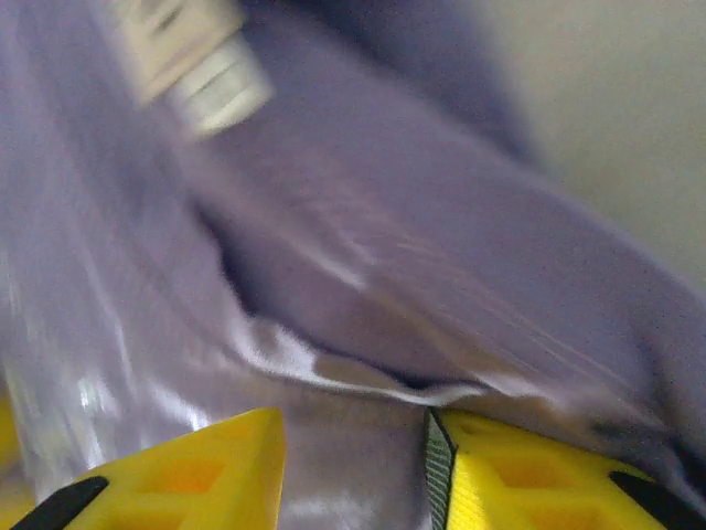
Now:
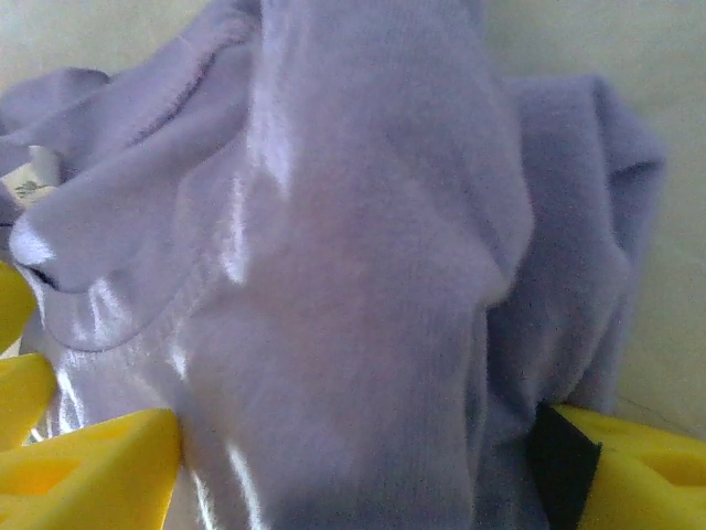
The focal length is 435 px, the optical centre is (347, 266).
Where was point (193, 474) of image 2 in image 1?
moved
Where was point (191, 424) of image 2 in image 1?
moved
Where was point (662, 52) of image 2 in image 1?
out of view
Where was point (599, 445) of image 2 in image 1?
on the gripper
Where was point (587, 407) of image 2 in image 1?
on the gripper
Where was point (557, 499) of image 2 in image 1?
on the gripper
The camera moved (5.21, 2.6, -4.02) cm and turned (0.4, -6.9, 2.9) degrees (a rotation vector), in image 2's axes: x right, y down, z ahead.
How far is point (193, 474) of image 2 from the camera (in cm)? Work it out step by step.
Same point in image 1: it moved, so can't triangulate
Depth by eye ≈ 8.9 cm
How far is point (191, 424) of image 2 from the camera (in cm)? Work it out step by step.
Same point in image 1: it moved, so can't triangulate
Depth by eye ≈ 8.8 cm
